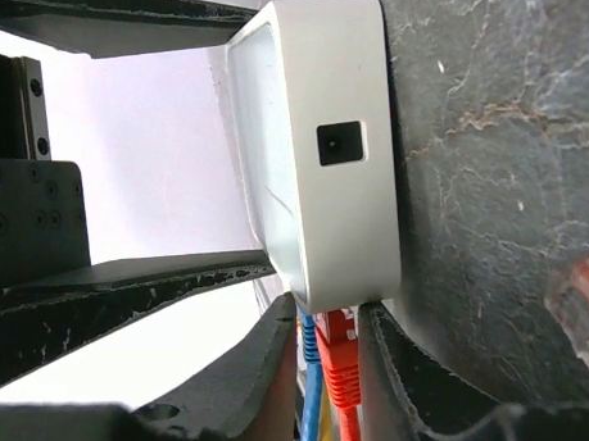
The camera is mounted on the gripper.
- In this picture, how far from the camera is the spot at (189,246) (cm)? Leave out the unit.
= 64.7
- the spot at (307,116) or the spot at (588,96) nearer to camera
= spot at (588,96)
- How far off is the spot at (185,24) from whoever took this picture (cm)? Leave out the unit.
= 16.8
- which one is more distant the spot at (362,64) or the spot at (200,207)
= spot at (200,207)
